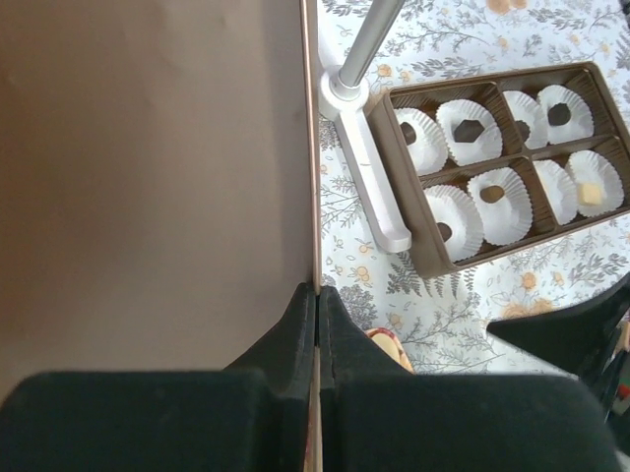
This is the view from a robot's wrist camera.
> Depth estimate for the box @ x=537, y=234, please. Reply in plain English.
From the viewpoint of this photo, the box @ x=537, y=234 is 47.8 cm away.
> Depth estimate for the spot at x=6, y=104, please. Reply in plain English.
From the viewpoint of this photo, the spot at x=6, y=104 is 17.5 cm away.
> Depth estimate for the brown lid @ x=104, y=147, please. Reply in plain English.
From the viewpoint of this photo, the brown lid @ x=104, y=147 is 17.4 cm away.
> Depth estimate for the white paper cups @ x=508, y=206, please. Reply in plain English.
From the viewpoint of this photo, the white paper cups @ x=508, y=206 is 50.1 cm away.
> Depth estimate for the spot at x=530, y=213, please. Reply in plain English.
From the viewpoint of this photo, the spot at x=530, y=213 is 48.3 cm away.
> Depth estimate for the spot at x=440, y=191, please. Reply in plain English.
From the viewpoint of this photo, the spot at x=440, y=191 is 47.1 cm away.
